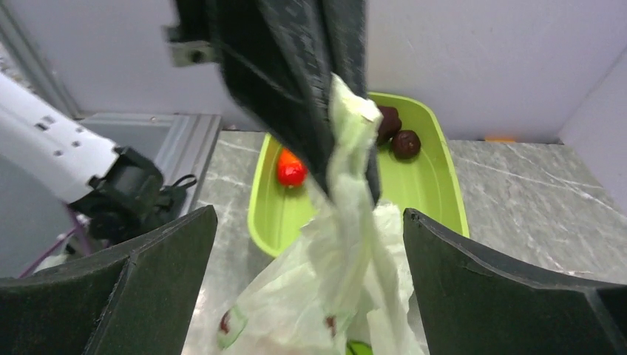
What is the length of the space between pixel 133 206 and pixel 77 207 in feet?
0.185

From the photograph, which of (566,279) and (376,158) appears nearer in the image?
(566,279)

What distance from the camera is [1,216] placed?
1.527 feet

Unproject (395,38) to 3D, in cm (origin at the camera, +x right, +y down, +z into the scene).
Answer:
(12.8, -23.0, 53.3)

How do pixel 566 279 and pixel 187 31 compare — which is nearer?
pixel 566 279

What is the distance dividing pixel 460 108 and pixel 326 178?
61.6 centimetres

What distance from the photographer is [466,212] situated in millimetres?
518

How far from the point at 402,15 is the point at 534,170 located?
1.224 ft

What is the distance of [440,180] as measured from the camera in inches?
19.41

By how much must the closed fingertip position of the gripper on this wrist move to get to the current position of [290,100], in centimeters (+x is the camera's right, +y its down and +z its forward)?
(-0.4, -4.5, -3.7)

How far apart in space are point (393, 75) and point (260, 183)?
0.323 m

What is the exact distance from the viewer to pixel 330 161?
100mm

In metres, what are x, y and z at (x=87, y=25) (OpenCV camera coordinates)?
(-0.380, -0.247, 0.520)

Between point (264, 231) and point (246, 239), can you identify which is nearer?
point (264, 231)

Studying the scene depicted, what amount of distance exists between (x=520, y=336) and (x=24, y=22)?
746 mm

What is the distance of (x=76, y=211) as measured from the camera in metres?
0.350

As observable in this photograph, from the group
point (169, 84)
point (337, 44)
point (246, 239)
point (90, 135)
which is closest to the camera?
point (337, 44)

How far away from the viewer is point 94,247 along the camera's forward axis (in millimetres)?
413

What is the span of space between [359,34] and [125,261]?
92 millimetres

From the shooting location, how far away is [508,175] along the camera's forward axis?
0.579m

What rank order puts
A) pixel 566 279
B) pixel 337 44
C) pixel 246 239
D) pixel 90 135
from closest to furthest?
pixel 566 279, pixel 337 44, pixel 90 135, pixel 246 239

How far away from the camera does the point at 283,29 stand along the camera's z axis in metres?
0.089

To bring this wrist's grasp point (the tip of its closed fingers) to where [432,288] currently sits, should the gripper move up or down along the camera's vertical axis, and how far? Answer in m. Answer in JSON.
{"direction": "down", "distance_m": 0.021}

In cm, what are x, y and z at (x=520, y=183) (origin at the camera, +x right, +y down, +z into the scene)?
(35.9, 1.4, 56.7)

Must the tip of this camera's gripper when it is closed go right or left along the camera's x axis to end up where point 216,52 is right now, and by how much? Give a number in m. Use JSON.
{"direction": "left", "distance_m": 0.035}

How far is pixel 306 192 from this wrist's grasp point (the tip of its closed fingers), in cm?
37.4

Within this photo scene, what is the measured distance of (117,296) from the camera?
3.17 inches
